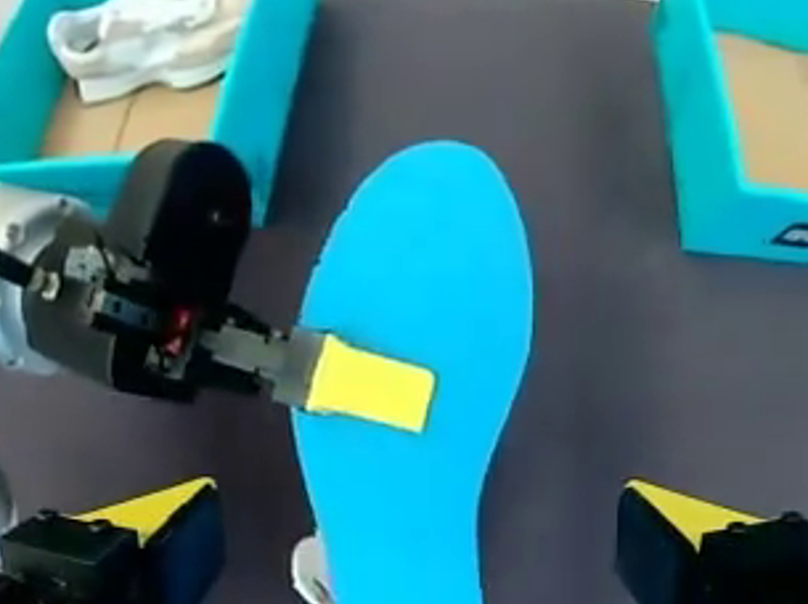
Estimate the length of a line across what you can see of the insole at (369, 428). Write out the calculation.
Actual span ≈ 7.4 cm
Edge pixels: (291, 418), (493, 445)
Span in the image = sqrt((493 - 291)^2 + (445 - 418)^2) = 204 px
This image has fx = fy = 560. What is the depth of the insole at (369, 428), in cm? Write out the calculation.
Distance from the camera = focal length * actual span / span in the image = 560 * 7.4 / 204 = 20.3 cm
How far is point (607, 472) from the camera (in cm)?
45.1
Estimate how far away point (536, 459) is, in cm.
46.0
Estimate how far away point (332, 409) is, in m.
0.179
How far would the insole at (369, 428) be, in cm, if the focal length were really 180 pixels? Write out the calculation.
Distance from the camera = focal length * actual span / span in the image = 180 * 7.4 / 204 = 6.5 cm
